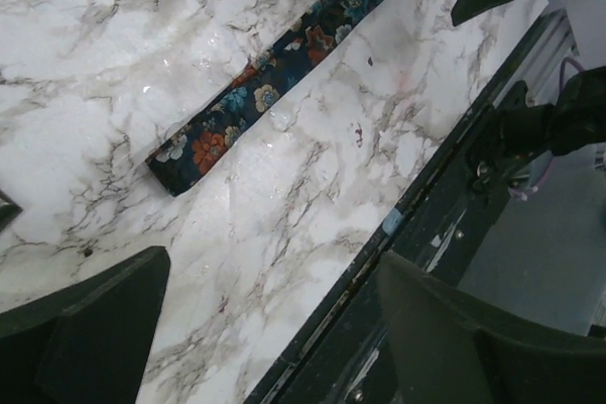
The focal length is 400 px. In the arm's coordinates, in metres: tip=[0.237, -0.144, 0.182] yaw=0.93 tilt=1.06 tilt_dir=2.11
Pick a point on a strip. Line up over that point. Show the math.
Strip: at (188, 156)
Spot straight below the gripper: (149, 249)
Gap right in the image ≈ 0.018 m
Gap up in the image ≈ 0.066 m
Image right, in the arm's axes = (cos(yaw), sin(yaw)) = (cos(0.93), sin(0.93)) = (0.598, 0.802)
Image up, in the arm's axes = (-sin(yaw), cos(yaw)) = (-0.802, 0.598)
Move = gap right × image right + gap up × image up = 0.018 × (0.598, 0.802) + 0.066 × (-0.802, 0.598) = (-0.042, 0.054) m
Goal = tip + move = (0.237, -0.144) + (-0.042, 0.054) = (0.195, -0.090) m
Distance to move = √((-0.042)² + 0.054²) = 0.068 m
Lined up before moving (within 0.02 m)? 0.068 ≥ 0.02, so no
